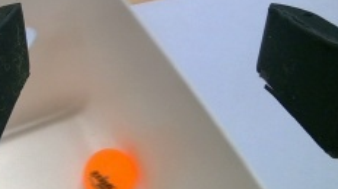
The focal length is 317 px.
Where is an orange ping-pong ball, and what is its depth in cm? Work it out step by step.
Pixel: (110, 176)
Endpoints: (83, 177), (139, 177)
Apparent size = 139 - 83 = 56 px
Actual size ≈ 4.2 cm
Distance from the camera = focal length * actual size / apparent size = 317 * 4.2 / 56 = 23.8 cm
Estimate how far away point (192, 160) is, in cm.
16.7
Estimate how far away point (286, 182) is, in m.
0.281
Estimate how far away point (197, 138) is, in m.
0.158
